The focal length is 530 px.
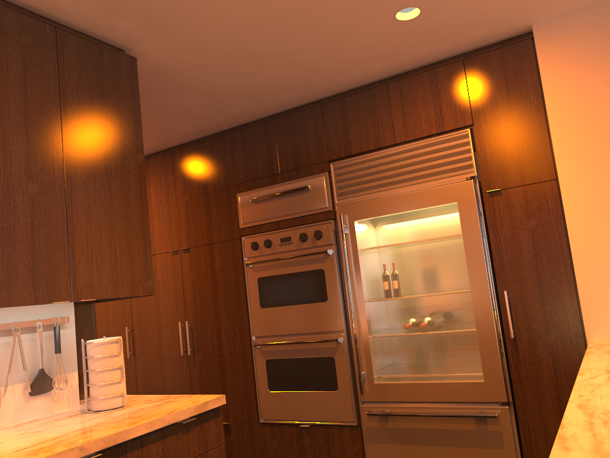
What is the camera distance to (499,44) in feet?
9.87

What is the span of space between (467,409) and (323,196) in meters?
1.54

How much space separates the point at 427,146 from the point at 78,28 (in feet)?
6.44

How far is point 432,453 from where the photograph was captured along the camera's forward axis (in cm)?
303

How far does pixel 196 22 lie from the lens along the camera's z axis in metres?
2.45

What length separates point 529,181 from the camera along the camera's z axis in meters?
2.86

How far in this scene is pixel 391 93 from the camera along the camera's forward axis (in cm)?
329

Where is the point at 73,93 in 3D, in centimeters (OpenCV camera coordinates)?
(-100, -58, 227)

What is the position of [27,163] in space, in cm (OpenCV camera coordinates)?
(-107, -25, 204)

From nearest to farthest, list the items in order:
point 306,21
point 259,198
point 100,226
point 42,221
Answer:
point 42,221, point 100,226, point 306,21, point 259,198

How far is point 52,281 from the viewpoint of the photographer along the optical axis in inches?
80.8

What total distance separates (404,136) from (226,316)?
1.81 meters

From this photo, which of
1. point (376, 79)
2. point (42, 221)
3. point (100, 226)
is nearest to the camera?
point (42, 221)

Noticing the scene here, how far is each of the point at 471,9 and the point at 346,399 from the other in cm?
235

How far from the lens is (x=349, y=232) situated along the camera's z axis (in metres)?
3.37

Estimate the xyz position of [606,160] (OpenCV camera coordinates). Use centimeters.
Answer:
(151, -34, 264)

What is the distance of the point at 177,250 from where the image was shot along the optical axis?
163 inches

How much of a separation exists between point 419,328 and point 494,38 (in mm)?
1711

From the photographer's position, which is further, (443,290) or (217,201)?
(217,201)

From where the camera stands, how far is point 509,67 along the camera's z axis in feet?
9.64

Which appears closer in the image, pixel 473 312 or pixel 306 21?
pixel 306 21

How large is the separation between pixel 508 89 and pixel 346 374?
195 centimetres

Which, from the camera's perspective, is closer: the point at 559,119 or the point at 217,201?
the point at 559,119
